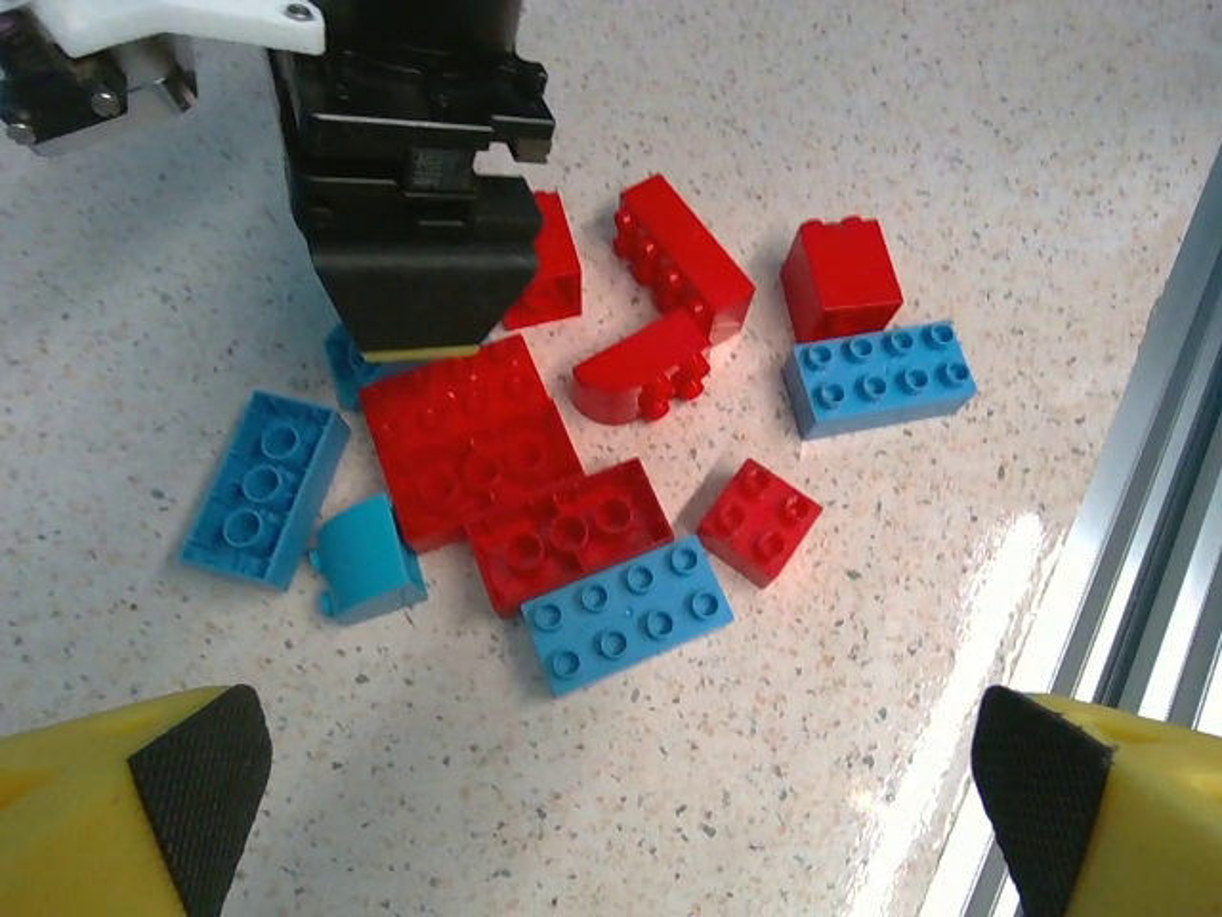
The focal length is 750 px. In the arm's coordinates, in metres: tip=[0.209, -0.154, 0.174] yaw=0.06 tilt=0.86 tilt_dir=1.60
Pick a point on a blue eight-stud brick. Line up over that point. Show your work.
Blue eight-stud brick: pixel (627, 616)
Where the gripper would land: (607, 750)
Error right in the image ≈ 0.005 m
Error up in the image ≈ 0.041 m
Image right, in the arm's axes = (cos(yaw), sin(yaw)) = (cos(0.06), sin(0.06)) = (0.998, 0.060)
Image up, in the arm's axes = (-sin(yaw), cos(yaw)) = (-0.060, 0.998)
Move = error right × image right + error up × image up = 0.005 × (0.998, 0.060) + 0.041 × (-0.060, 0.998) = (0.003, 0.041) m
Goal = tip + move = (0.209, -0.154) + (0.003, 0.041) = (0.212, -0.113) m
Length of the move = √(0.003² + 0.041²) = 0.041 m
Lined up to begin with (within 0.02 m)? 0.041 ≥ 0.02, so no
